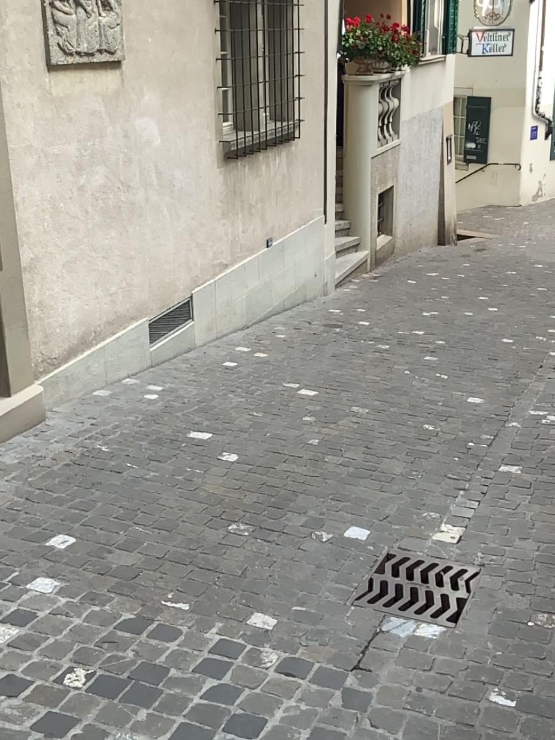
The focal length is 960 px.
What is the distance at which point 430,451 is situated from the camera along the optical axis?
16.0 ft

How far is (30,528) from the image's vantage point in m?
3.75

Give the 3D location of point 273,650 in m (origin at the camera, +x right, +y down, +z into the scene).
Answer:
(-0.01, 0.87, 2.98)

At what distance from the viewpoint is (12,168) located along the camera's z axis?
4880mm

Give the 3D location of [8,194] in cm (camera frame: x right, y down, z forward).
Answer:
(-134, -87, 477)

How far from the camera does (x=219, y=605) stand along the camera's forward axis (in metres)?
3.25

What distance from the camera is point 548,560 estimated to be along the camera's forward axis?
12.1 ft

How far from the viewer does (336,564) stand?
3.61m

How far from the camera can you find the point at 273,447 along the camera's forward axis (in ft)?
15.9

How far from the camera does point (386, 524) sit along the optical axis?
4.01 metres

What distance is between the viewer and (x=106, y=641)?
2967 millimetres
